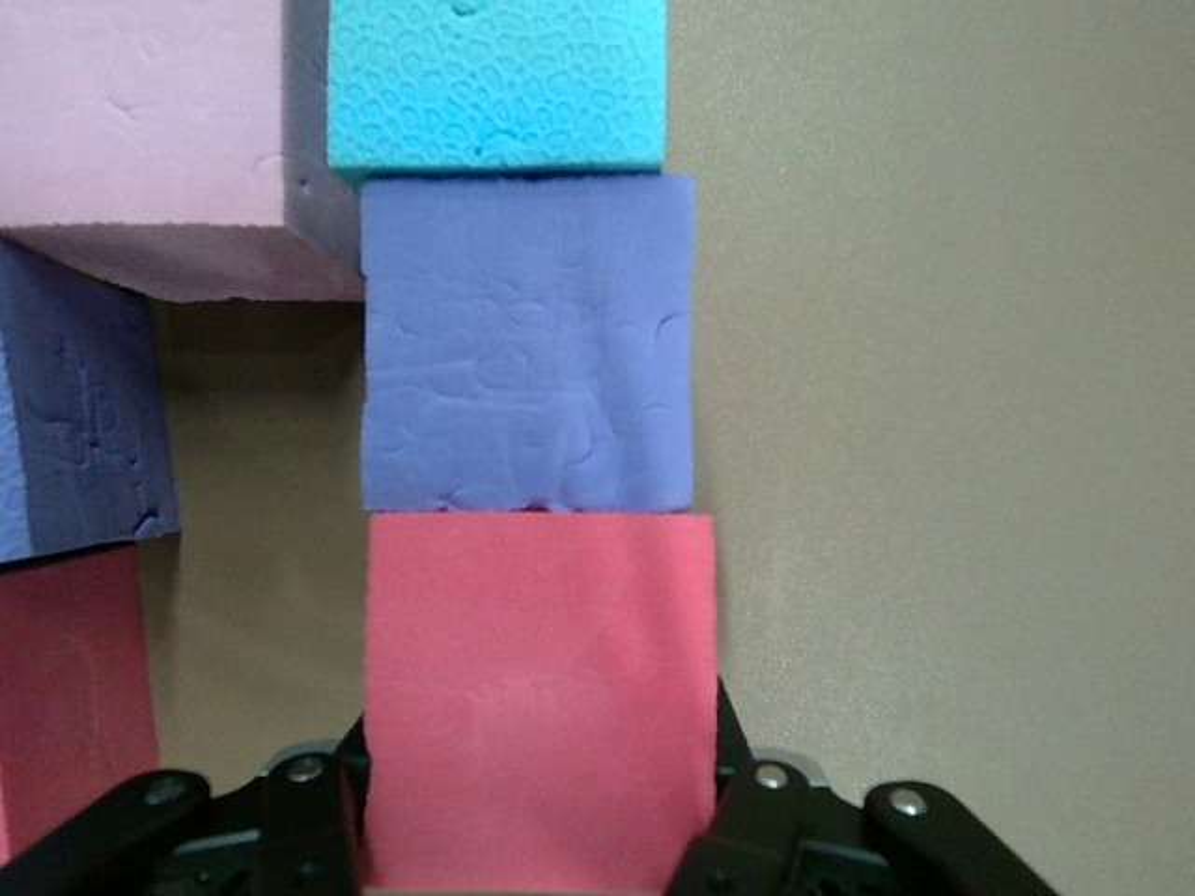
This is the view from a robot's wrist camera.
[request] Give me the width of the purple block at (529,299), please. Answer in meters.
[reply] Just about 0.056 meters.
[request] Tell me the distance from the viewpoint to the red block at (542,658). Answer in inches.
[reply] About 4.8 inches.
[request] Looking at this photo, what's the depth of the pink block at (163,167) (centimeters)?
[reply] Close to 12.6 centimeters.
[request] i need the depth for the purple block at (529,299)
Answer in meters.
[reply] Depth: 0.125 meters.
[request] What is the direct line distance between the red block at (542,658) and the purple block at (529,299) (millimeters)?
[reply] Around 61 millimeters.
